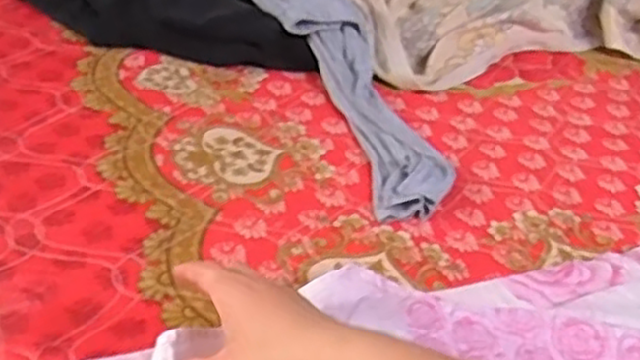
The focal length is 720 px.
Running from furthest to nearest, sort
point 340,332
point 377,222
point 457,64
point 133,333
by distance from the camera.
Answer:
point 457,64, point 377,222, point 133,333, point 340,332

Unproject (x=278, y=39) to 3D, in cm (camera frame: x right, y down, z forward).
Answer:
(-5.7, -19.5, 99.9)

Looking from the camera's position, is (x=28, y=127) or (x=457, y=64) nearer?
(x=28, y=127)

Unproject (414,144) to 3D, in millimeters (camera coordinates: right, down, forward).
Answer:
(116, -44, 888)

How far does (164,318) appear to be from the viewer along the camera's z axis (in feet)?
2.000

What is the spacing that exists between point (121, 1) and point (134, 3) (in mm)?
19

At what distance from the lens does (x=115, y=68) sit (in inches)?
37.56

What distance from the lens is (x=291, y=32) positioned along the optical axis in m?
0.993

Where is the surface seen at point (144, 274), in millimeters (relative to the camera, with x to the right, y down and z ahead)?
(-157, 84, 650)

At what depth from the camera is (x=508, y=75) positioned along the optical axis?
1.099 m

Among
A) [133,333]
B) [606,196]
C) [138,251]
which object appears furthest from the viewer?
[606,196]

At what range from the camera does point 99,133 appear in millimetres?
826

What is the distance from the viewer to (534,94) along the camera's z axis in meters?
1.071

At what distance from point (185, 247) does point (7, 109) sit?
317mm

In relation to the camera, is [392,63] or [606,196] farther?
[392,63]

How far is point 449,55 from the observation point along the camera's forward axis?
109.0 centimetres

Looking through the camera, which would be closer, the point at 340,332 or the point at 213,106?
the point at 340,332

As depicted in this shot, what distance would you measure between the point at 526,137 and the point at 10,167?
2.069 ft

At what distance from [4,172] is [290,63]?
1.372ft

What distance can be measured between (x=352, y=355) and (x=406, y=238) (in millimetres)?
350

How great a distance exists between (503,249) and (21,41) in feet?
2.262

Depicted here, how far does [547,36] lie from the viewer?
1190 mm

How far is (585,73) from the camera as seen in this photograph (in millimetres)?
1161
